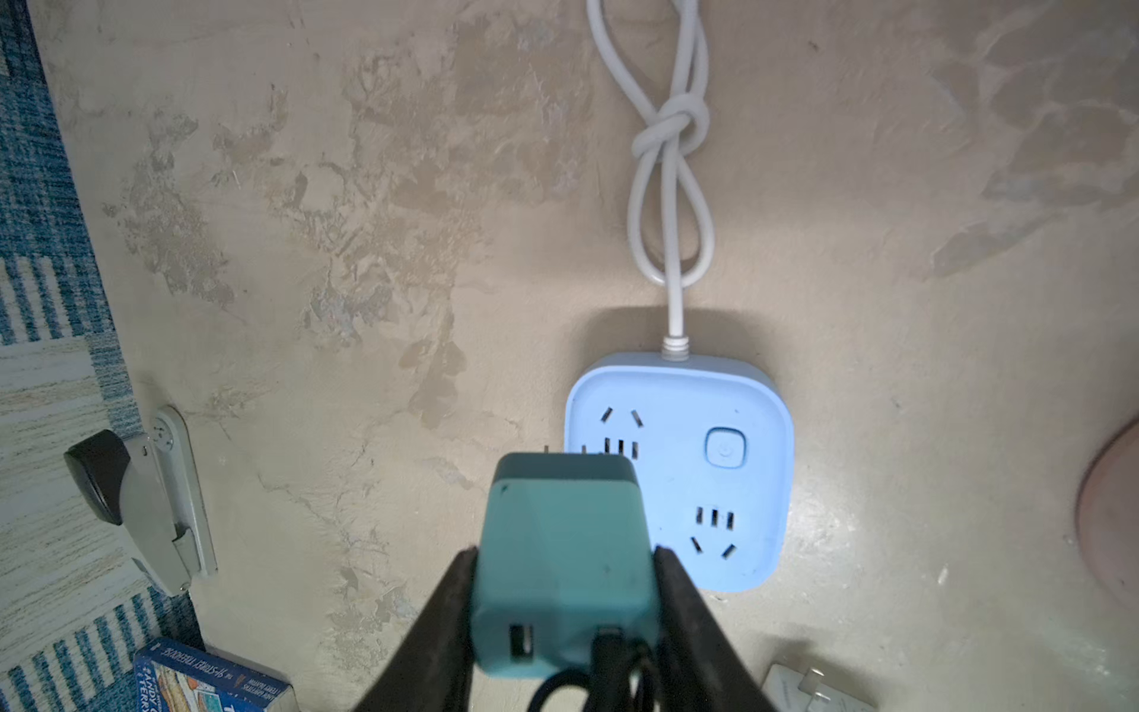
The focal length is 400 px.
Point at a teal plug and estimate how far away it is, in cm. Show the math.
Location: (563, 569)
Edge pixels: (476, 565), (652, 565)
Apparent span = 652 - 476 = 176 px
Real span ≈ 3.7 cm
Distance = focal length * real span / apparent span = 400 * 3.7 / 176 = 8.4 cm
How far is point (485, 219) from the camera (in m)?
0.213
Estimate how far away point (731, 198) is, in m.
0.174
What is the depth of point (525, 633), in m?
0.078
